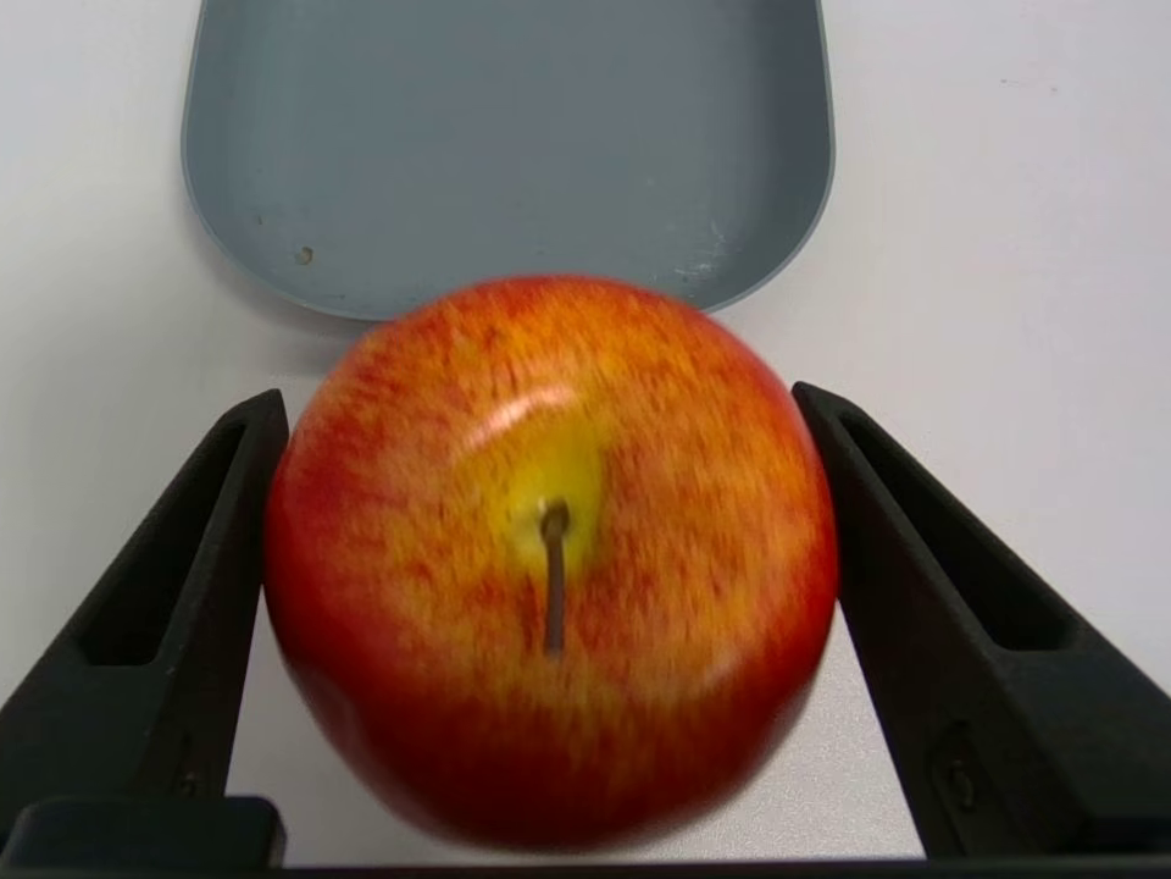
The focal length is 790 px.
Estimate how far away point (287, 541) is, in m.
0.089
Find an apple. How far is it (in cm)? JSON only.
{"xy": [550, 520], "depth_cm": 8.3}
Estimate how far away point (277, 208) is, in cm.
18.1
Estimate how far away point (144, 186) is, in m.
0.186
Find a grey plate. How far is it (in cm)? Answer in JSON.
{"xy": [437, 142], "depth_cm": 18.7}
